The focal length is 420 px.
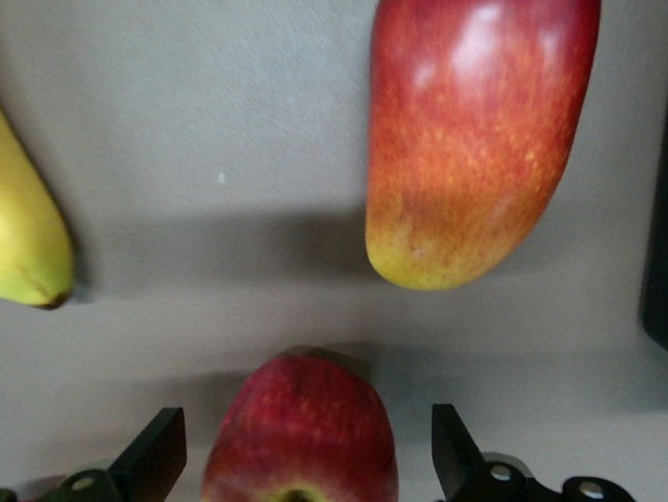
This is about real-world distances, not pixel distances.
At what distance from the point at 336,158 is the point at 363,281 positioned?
51mm

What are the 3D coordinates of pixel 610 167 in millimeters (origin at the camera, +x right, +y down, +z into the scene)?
(109, -33, 164)

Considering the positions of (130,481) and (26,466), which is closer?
(130,481)

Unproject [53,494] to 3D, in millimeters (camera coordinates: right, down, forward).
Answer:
(-68, 59, 100)

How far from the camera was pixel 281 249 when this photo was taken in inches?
6.77

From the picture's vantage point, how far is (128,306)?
0.585 ft

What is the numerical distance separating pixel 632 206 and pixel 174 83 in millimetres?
186

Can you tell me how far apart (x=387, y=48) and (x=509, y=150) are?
0.144ft

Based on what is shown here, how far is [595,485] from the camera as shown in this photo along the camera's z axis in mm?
94

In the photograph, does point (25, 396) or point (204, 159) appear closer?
point (204, 159)

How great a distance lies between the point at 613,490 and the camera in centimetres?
9.3

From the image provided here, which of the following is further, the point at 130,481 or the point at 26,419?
the point at 26,419

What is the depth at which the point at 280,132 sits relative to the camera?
0.528 feet

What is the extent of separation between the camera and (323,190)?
0.166 m

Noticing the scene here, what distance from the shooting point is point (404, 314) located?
0.179 metres

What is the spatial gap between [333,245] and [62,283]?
0.104 meters

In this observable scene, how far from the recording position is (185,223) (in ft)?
0.556
